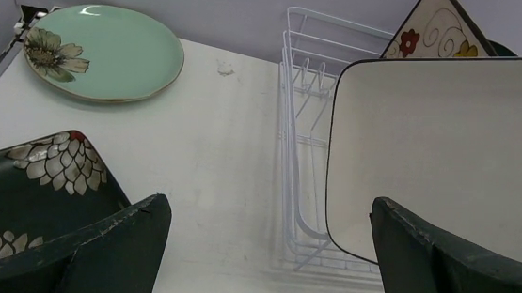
[request] Once the photo is flipped left to right, which side of the frame holds the flower-patterned plate at <51, 185>, right or left?
[reply] right
[request] If the robot was trying to centre the patterned square plate at <437, 30>, did its aim overshoot to the right?
[reply] no
